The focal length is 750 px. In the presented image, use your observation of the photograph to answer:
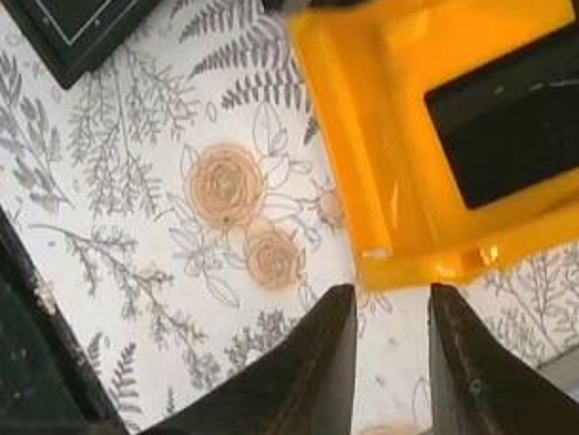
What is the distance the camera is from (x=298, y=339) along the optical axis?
114mm

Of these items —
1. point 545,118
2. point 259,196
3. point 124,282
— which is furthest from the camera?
point 124,282

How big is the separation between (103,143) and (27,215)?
59 millimetres

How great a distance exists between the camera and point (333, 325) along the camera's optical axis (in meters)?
0.120

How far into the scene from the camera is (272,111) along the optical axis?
1.125 feet

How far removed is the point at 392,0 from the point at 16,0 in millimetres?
187

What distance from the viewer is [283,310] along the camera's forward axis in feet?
1.129

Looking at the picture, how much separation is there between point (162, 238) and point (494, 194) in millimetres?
163

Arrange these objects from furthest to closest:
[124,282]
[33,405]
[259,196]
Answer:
[33,405] → [124,282] → [259,196]

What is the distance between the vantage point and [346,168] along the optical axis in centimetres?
27.4

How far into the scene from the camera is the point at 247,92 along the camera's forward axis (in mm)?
348

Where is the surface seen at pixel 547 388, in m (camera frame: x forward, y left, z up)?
(0.090, -0.032, -0.021)

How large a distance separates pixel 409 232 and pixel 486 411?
204 millimetres

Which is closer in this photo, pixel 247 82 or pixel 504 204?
pixel 504 204

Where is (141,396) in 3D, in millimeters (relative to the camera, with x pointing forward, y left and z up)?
(379, 71, -87)

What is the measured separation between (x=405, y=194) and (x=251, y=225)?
0.084 meters

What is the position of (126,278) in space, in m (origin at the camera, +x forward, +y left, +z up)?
(0.380, 0.078, -0.029)

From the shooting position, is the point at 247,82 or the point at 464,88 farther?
the point at 247,82

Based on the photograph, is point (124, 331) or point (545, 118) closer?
point (545, 118)

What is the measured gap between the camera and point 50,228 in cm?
39.8

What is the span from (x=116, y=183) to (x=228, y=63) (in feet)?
0.273

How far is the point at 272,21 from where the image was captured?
0.341 m

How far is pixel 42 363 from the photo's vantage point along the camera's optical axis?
0.408 metres
